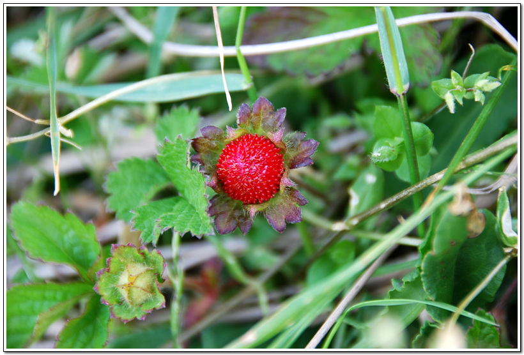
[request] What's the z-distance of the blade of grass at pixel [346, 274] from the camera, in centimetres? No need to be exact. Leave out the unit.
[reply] 10
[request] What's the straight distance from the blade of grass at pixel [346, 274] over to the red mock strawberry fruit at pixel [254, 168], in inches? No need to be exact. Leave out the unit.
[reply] 1
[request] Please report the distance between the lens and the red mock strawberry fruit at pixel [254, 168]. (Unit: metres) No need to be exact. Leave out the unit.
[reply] 0.12
